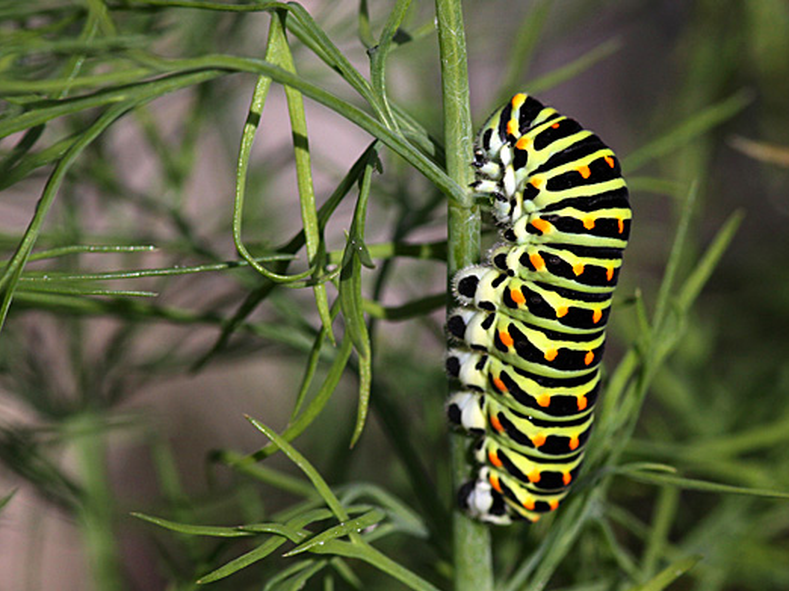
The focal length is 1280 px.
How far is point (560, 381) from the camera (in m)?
0.13
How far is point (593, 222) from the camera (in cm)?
12.0
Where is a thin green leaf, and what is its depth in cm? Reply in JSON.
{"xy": [301, 165], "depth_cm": 10.8}
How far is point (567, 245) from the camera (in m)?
0.12
